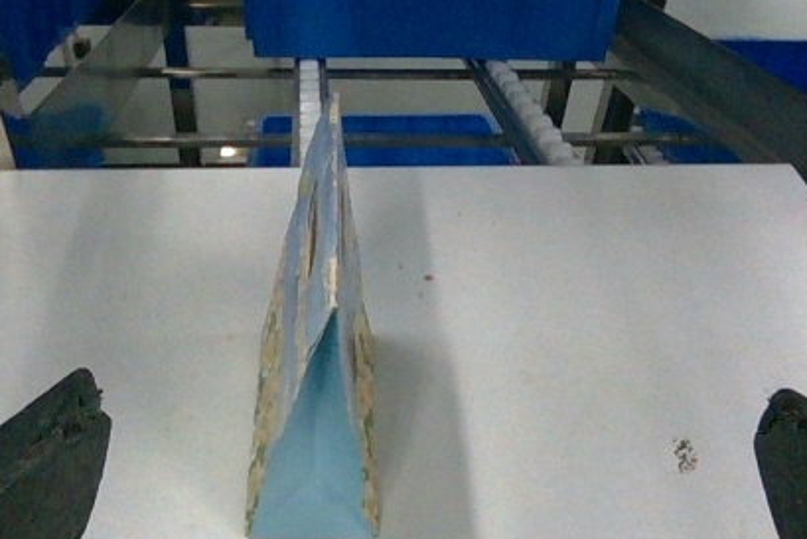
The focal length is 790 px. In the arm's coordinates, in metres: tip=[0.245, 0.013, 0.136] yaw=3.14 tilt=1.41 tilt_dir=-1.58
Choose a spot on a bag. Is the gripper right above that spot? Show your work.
Bag: pixel (314, 364)
Spot straight below the gripper: below the picture
Gap right in the picture: about -0.026 m
Gap up in the picture: about 0.110 m
Picture right, in the arm's axes = (cos(yaw), sin(yaw)) = (cos(3.14), sin(3.14)) = (-1.000, 0.002)
Picture up, in the arm's axes = (-sin(yaw), cos(yaw)) = (-0.002, -1.000)
Move = gap right * picture right + gap up * picture up = -0.026 * (-1.000, 0.002) + 0.110 * (-0.002, -1.000) = (0.026, -0.110) m
New position = tip + move = (0.245, 0.013) + (0.026, -0.110) = (0.271, -0.097) m
Length of the move = sqrt(0.026^2 + (-0.110)^2) = 0.113 m
Lined up (within 0.02 m)? 0.113 >= 0.02, so no
